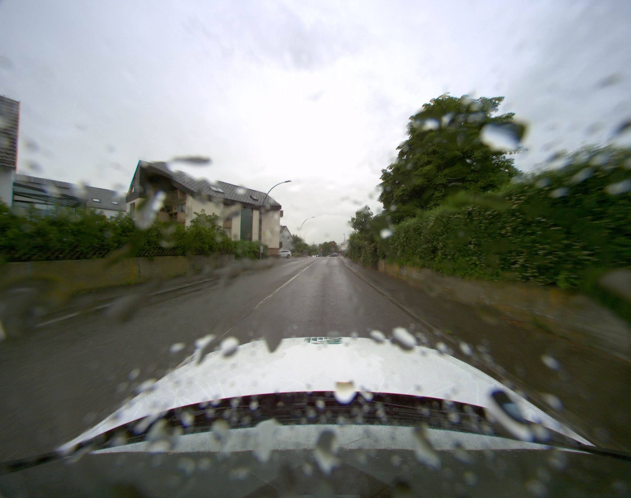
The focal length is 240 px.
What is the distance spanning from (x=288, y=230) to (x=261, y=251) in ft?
138

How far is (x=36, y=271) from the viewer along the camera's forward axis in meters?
6.31

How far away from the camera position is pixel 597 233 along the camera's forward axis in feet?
10.5

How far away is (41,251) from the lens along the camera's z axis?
648 cm

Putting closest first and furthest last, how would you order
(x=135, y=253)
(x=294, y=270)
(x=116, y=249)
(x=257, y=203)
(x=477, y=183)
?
(x=116, y=249) < (x=135, y=253) < (x=477, y=183) < (x=294, y=270) < (x=257, y=203)

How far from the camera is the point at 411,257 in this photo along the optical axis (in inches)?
396

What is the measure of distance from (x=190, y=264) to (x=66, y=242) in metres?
6.25

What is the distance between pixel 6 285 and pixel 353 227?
1687cm

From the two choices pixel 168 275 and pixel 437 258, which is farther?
pixel 168 275

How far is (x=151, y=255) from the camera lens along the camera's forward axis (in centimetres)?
1041

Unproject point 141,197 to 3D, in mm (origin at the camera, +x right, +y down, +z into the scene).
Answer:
(-20874, -5785, 27653)

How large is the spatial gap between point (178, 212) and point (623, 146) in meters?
33.9

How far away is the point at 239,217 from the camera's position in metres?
31.9

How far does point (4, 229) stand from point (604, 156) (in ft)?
40.8

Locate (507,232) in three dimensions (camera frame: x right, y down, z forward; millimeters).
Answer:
(3773, -310, 4754)

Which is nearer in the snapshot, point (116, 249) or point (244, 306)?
point (244, 306)

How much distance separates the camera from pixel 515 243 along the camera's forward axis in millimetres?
4531

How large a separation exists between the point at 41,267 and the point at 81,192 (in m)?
42.1

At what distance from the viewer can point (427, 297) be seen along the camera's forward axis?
7.00 m

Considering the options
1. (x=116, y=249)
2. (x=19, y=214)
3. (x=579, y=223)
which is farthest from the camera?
(x=116, y=249)

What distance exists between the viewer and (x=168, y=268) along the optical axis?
37.6 ft

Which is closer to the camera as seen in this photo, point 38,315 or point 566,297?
point 566,297

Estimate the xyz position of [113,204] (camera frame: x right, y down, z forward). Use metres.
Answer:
(-32.22, -6.68, 36.92)
